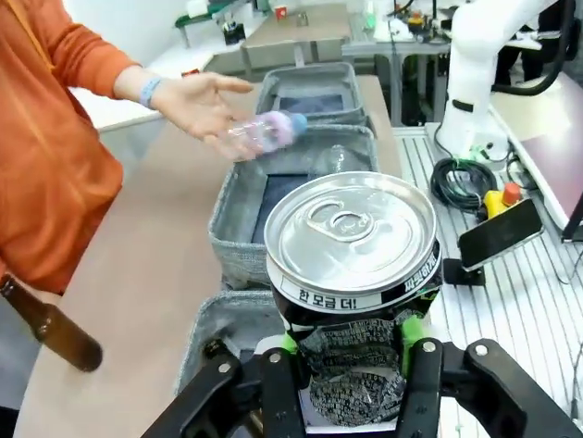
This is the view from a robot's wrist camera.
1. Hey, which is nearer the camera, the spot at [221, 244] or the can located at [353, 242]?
can located at [353, 242]
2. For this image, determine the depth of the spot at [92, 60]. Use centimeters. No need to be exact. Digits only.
46
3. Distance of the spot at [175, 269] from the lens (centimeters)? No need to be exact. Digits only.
50
